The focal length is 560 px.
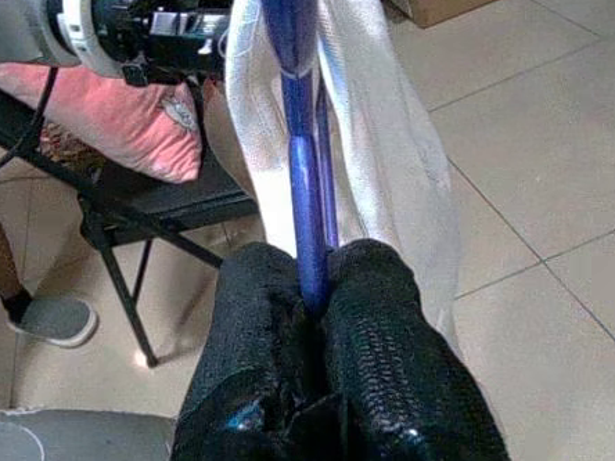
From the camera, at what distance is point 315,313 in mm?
80

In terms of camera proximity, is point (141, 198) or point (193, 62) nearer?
point (193, 62)

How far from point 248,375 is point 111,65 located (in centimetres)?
25.4

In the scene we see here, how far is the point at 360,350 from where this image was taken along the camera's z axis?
2.57 inches

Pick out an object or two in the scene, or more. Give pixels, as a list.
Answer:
- white shirt [384, 137]

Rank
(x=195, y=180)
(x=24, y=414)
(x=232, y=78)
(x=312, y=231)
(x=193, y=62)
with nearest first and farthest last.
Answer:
(x=312, y=231) → (x=232, y=78) → (x=193, y=62) → (x=24, y=414) → (x=195, y=180)

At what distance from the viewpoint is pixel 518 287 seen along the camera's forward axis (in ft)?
3.370

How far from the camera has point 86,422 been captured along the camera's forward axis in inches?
13.46

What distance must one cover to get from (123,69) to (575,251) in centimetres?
97.4

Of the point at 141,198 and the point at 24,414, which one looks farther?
the point at 141,198

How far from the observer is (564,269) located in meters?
1.023

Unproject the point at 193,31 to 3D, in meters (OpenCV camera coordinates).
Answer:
(-0.052, -0.091, 0.248)

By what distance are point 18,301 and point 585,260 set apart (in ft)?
4.113

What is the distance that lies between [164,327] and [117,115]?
22.75 inches

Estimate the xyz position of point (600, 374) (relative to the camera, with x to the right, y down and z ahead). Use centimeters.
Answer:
(45.9, 22.6, 88.5)

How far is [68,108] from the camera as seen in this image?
2.577 ft

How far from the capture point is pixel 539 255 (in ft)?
3.468

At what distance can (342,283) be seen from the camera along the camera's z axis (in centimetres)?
8.0
